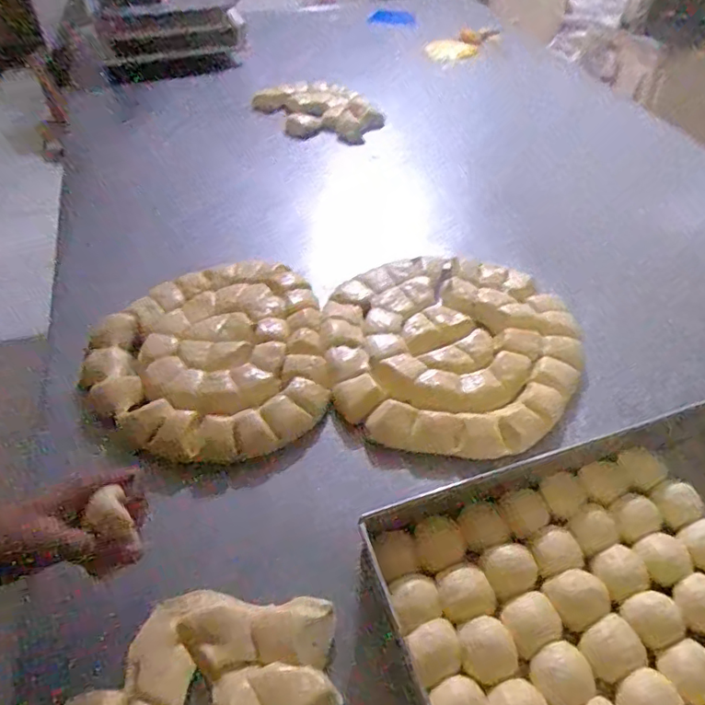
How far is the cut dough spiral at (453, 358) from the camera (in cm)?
62.8
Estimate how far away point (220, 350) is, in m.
0.593
